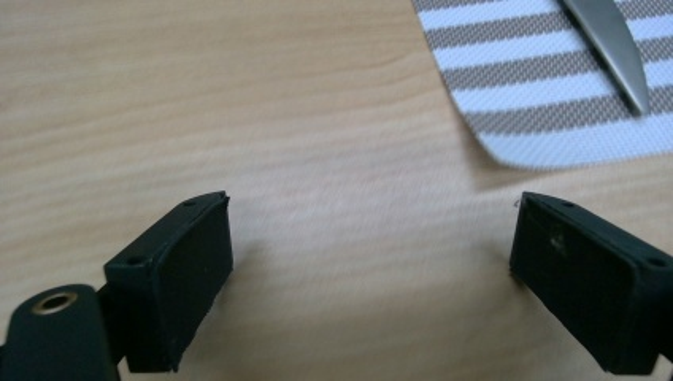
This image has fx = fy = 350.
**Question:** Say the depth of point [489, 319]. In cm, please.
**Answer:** Looks like 9.5 cm.

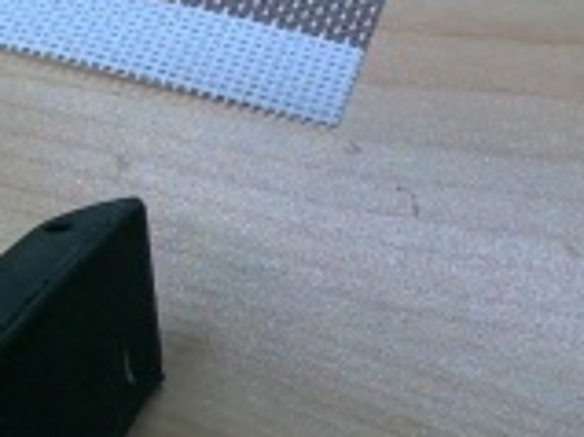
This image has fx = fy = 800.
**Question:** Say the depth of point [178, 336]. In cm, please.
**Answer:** Looks like 10.7 cm.

